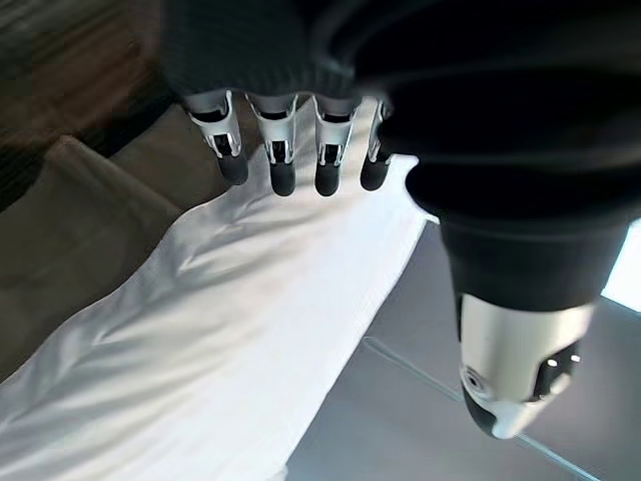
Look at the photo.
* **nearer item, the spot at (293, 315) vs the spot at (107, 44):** The spot at (293, 315)
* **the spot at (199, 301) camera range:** 0.287m
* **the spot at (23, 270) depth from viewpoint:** 0.334m
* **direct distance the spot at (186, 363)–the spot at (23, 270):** 0.222m
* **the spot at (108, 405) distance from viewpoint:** 0.248m
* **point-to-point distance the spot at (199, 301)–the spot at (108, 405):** 0.104m
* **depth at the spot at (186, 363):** 0.283m
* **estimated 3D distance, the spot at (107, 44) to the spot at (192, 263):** 0.567m
